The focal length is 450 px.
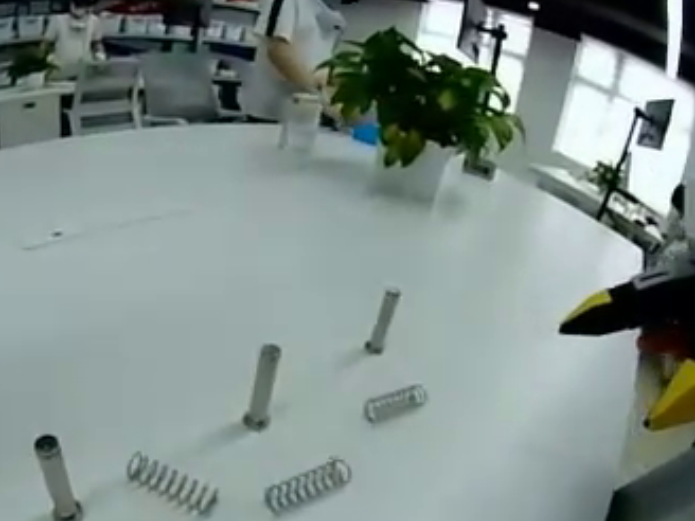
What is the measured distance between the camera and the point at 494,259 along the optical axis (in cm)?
69.6

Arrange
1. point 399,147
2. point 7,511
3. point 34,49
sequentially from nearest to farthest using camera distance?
point 7,511 → point 399,147 → point 34,49

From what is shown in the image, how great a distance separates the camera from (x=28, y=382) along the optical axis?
0.235 metres

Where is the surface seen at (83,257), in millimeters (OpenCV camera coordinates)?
(-264, -15, 402)

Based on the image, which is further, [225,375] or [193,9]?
[193,9]

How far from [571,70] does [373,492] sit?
5962mm

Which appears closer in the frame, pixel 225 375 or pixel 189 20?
pixel 225 375

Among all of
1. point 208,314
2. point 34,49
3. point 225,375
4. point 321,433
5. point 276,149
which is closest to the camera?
point 321,433

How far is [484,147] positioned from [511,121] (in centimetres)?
8.1

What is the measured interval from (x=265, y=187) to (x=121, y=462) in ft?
1.882

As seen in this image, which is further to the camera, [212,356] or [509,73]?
[509,73]

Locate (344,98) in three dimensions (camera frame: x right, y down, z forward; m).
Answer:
(0.007, -0.331, 0.874)

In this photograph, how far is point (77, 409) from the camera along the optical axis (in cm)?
22.8

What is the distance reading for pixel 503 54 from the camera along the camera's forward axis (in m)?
5.295

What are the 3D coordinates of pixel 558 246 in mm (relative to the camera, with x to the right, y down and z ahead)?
(481, -57, 948)

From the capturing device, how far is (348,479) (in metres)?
0.237

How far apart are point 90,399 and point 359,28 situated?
6.966 meters

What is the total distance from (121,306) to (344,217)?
392 mm

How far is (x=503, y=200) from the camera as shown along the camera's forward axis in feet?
4.014

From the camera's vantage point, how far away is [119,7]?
4.552 m

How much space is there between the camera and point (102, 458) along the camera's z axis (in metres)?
0.202

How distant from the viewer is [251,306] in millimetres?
384

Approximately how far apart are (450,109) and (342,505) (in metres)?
0.710
